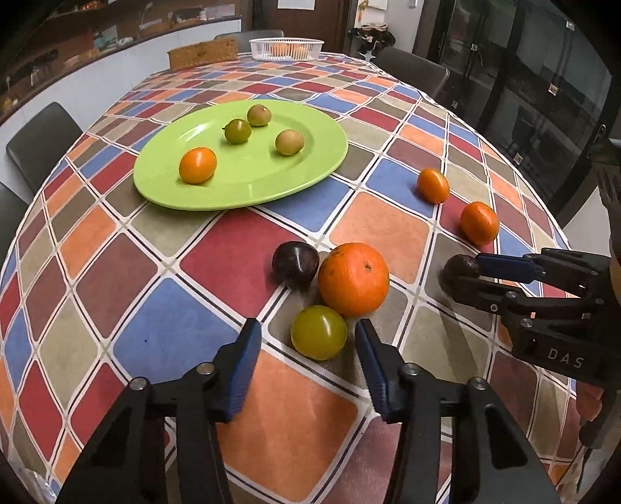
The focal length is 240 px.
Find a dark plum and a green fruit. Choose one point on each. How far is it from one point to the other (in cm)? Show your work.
Dark plum: at (295, 264), depth ≈ 13.1 cm
Green fruit: at (319, 332), depth ≈ 11.1 cm
Gap across the image ≈ 3.5 cm
Depth gap = 13.1 - 11.1 = 2.0 cm
Total distance = √(gap across the image² + depth gap²) = √(3.5² + 2.0²) = 4.0 cm
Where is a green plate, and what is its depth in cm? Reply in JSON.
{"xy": [311, 171], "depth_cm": 18.2}
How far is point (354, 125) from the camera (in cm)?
27.9
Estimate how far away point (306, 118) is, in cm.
24.6
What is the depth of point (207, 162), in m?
0.17
